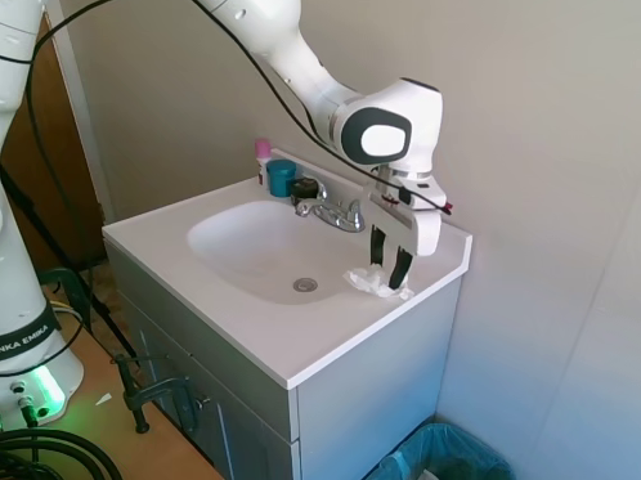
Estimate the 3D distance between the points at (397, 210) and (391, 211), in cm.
1.7
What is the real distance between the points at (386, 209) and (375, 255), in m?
0.105
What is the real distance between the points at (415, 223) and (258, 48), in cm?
33.0
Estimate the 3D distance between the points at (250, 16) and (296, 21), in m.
0.069
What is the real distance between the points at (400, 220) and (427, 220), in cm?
5.9
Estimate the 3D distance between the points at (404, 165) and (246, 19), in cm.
31.0
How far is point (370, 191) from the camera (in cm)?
90.9
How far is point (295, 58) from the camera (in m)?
0.737
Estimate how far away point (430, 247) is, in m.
0.808
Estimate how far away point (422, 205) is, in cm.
77.6
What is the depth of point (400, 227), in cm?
83.4
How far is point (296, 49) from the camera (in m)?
0.729
